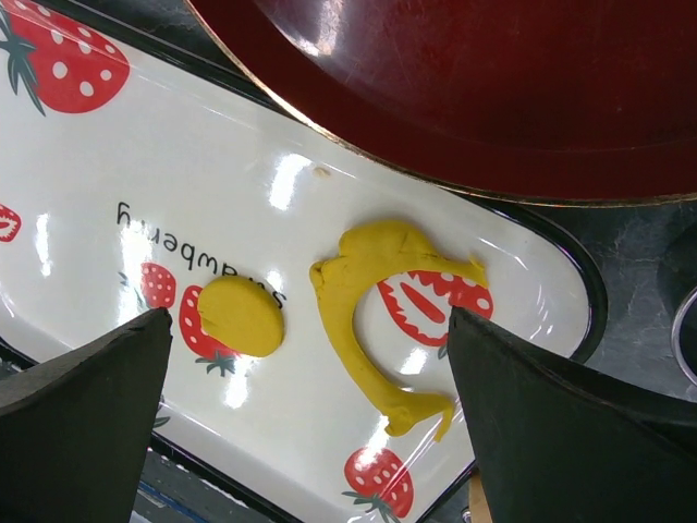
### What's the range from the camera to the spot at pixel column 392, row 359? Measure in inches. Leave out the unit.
9.3

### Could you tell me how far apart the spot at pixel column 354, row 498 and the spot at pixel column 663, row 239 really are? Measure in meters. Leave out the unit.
0.231

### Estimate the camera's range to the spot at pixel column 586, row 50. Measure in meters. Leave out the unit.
0.151

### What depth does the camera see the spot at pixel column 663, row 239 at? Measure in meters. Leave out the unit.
0.173

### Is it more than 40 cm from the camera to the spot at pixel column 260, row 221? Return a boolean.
false

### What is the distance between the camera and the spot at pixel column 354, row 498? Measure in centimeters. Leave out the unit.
30.2

